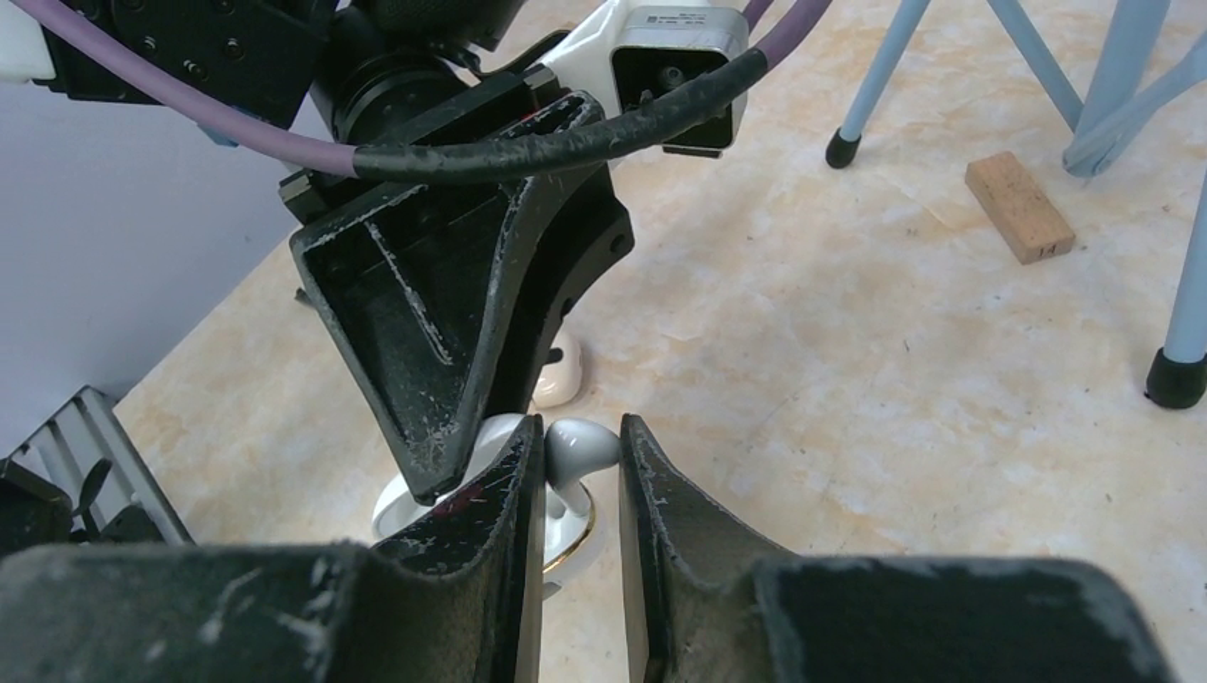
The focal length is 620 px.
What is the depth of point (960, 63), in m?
0.45
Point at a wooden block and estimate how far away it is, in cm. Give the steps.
Position in the image: (1036, 234)
Opposite edges: (995, 224), (1042, 191)
Size in the image = √((1042 - 995)² + (224 - 191)²) = 57 px
Actual size ≈ 3.1 cm
Depth = focal length · actual size / size in the image = 620 · 3.1 / 57 = 33.7 cm
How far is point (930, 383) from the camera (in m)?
0.33
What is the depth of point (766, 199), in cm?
43.8
